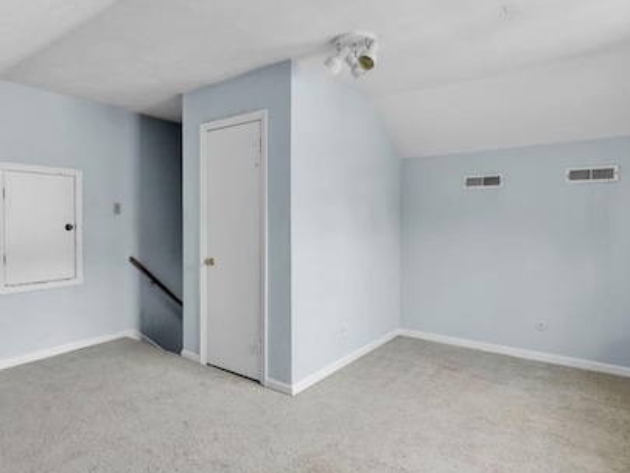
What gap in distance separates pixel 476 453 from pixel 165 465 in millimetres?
1718

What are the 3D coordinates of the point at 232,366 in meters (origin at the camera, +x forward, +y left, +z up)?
(3.54, 0.72, -1.10)

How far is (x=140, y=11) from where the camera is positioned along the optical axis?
225 cm

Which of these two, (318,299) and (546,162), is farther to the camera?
(546,162)

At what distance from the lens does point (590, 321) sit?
13.7ft

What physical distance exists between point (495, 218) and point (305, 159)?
7.33 ft

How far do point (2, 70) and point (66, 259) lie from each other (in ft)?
5.66

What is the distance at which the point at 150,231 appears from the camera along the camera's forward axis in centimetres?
462

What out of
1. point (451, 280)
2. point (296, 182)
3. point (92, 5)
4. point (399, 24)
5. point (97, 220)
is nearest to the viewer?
point (92, 5)

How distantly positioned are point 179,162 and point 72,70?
6.51 ft

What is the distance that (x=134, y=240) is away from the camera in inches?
174

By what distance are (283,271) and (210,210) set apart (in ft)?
3.06

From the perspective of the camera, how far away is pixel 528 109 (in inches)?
157

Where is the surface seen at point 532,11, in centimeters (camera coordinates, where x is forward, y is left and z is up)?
(258, -119, 127)

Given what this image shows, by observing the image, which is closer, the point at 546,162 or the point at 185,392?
the point at 185,392

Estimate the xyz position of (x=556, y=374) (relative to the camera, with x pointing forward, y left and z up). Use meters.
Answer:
(3.98, -1.98, -1.16)

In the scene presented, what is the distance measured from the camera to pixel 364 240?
421 cm

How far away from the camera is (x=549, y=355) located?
4.31m

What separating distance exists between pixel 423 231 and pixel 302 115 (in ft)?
7.29

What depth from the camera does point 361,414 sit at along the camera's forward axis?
9.70ft

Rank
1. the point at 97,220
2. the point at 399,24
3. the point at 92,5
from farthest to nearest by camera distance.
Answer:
the point at 97,220 > the point at 399,24 > the point at 92,5

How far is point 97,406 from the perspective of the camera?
274cm
